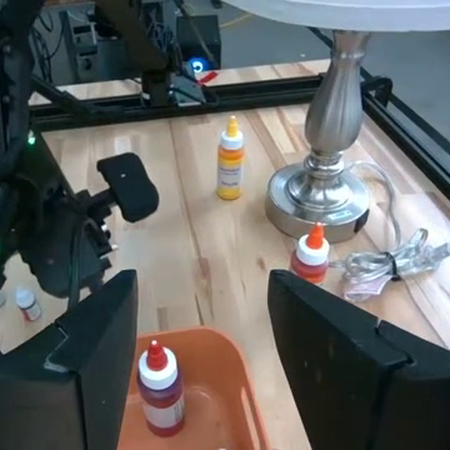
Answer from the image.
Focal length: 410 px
Taking x as the pixel column, increasing rightward, which object would argmax over x return: the red bottle at (159, 380) or the yellow-capped bottle at (231, 143)? Answer in JSON.
Answer:
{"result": "the yellow-capped bottle"}
Viewed from the camera, which direction does the red bottle at (159, 380) move if it trades places with the yellow-capped bottle at (231, 143): left or right? Answer in JSON.
Answer:
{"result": "right"}
Suppose someone insists the yellow-capped bottle at (231, 143) is not closer to the camera than the red bottle at (159, 380). Are they wrong or right? Answer in JSON.
Answer:
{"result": "right"}
